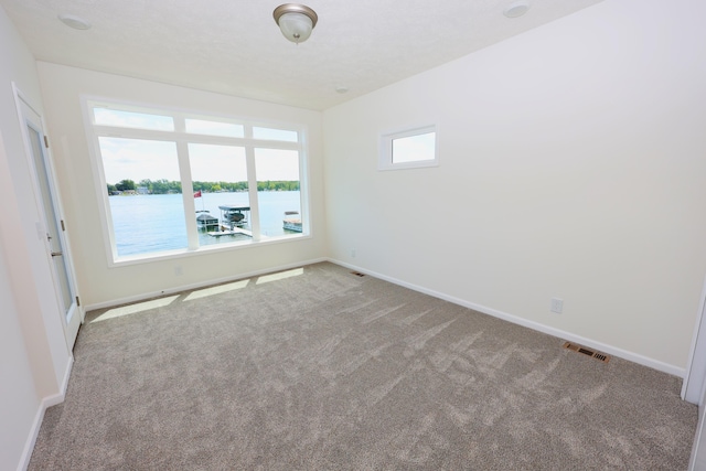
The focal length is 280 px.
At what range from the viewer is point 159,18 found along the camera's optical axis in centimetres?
215

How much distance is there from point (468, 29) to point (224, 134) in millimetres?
3345

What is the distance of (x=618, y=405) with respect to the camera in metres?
1.78

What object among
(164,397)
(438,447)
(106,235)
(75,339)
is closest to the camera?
(438,447)

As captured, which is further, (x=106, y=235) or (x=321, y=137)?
(x=321, y=137)

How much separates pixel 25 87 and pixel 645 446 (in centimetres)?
505

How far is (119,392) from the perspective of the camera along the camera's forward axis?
1989mm

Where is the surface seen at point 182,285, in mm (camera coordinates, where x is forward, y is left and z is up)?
(3916, 2402, -700)

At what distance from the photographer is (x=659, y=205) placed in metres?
2.01

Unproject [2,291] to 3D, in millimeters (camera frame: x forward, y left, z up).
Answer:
(1543, 1945, -312)

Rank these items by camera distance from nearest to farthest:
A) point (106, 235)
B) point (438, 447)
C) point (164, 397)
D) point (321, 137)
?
point (438, 447), point (164, 397), point (106, 235), point (321, 137)

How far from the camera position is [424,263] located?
12.0 ft

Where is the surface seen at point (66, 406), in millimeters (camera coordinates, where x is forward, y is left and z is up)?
(1862, 1918, -1146)

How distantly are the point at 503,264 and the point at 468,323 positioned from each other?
2.36 feet

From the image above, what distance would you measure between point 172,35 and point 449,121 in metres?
2.77

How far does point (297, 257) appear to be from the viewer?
5035mm

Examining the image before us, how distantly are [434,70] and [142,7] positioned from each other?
2726 mm

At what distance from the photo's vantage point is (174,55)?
9.00 ft

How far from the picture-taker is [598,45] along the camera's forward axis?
213 cm

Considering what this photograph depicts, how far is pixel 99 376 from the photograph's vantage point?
84.9 inches

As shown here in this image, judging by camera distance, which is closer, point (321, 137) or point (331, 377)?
point (331, 377)

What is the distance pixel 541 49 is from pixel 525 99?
1.32 ft

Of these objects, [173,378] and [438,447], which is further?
[173,378]
